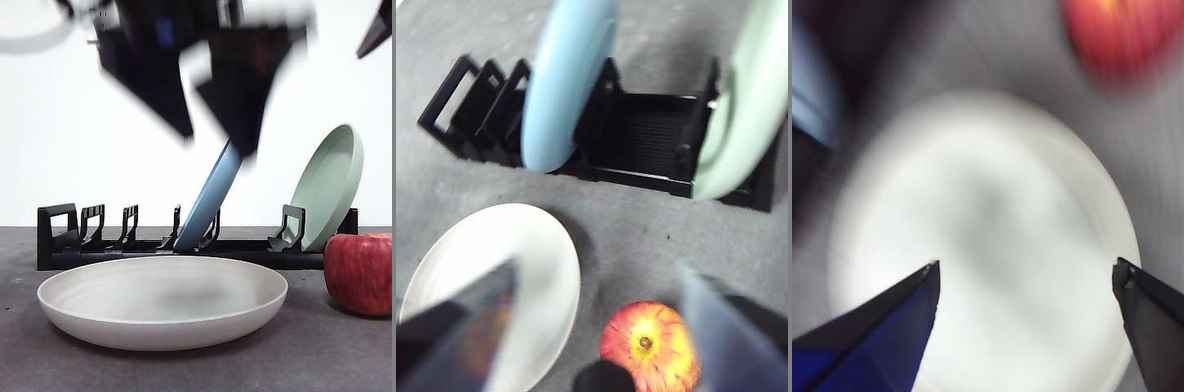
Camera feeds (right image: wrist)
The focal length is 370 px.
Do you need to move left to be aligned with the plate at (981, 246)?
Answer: Yes.
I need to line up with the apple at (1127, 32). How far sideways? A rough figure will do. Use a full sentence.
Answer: The arm's lateral step to align the jaws with the apple at (1127, 32) is 0.05m to the right.
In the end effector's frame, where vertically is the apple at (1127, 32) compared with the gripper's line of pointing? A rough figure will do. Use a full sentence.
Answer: The gripper's vertical error to the apple at (1127, 32), expressed in its own frame, is 0.08m up.
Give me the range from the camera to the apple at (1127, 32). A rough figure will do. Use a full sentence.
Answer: The camera sees the apple at (1127, 32) at a depth of 0.20m.
